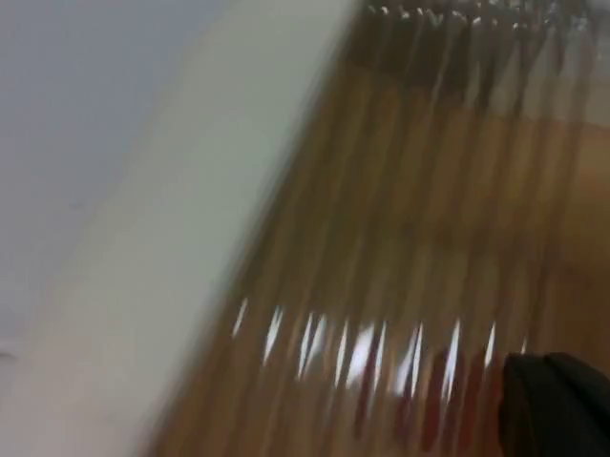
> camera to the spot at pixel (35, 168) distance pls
0.404 m
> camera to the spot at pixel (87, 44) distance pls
0.419 m
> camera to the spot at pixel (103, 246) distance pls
0.448 m
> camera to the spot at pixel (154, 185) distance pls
0.458 m
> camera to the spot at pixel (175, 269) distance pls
0.412 m
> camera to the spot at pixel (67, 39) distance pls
0.403 m
